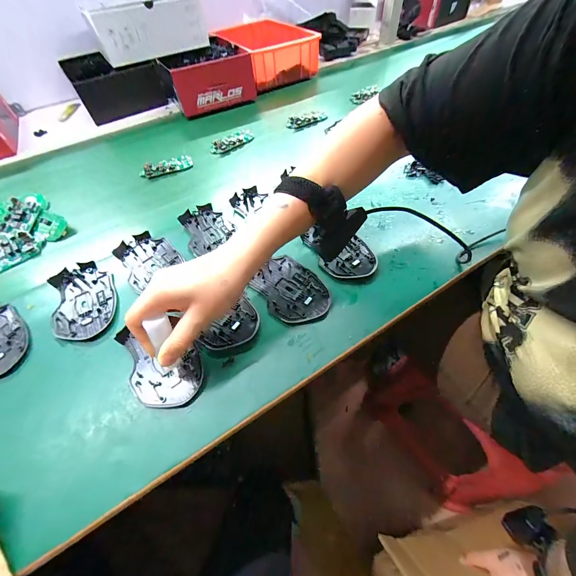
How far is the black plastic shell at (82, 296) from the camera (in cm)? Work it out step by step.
Endpoints: (82, 263), (82, 341)
Physical size ~ 9.9 cm
Size in the image = 341 - 263 = 78 px
Focal length ~ 270 px
Depth = focal length * physical size / size in the image = 270 * 9.9 / 78 = 34.3 cm
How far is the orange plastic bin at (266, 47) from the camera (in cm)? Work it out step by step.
Endpoints: (212, 35), (320, 35)
Physical size ~ 30.1 cm
Size in the image = 320 - 212 = 108 px
Depth = focal length * physical size / size in the image = 270 * 30.1 / 108 = 75.2 cm
